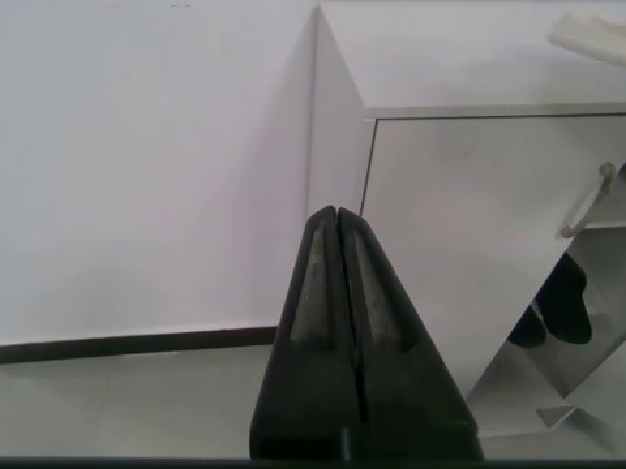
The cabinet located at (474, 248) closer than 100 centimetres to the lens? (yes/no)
Yes
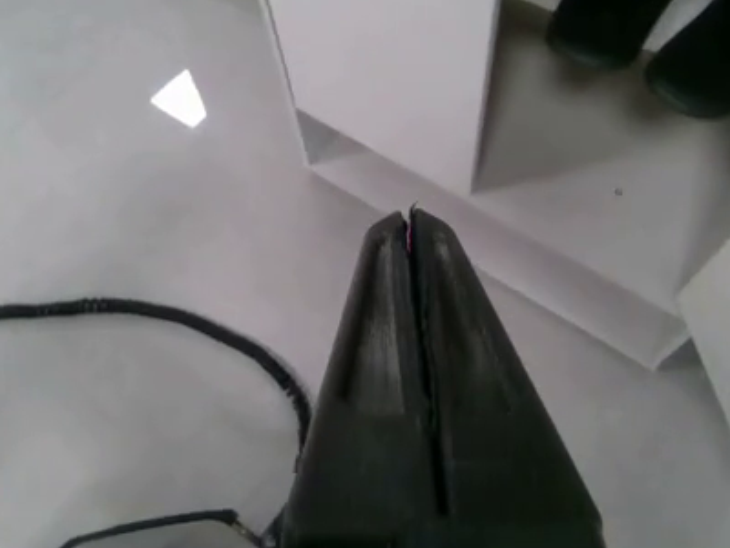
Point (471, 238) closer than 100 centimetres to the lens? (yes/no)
Yes
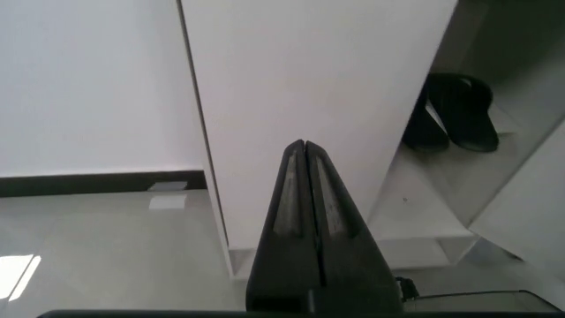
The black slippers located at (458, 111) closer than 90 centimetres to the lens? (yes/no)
Yes
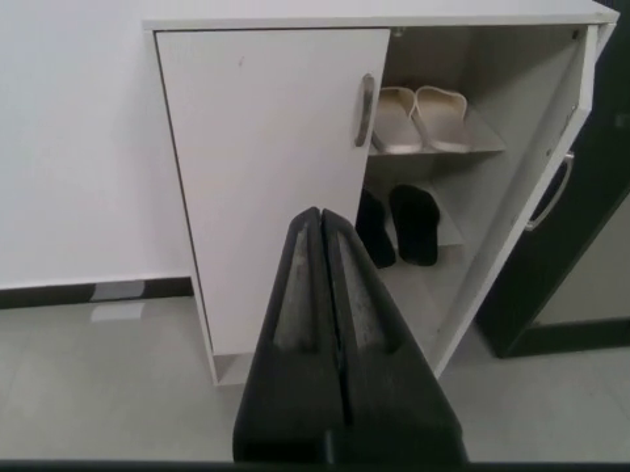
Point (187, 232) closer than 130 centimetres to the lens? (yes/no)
Yes
